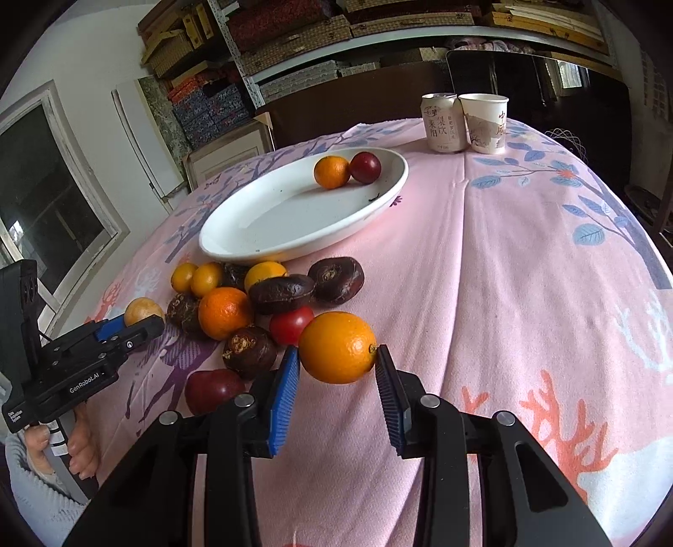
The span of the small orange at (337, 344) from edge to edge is 3.6 cm.
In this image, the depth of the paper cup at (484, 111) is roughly 24.0 cm.
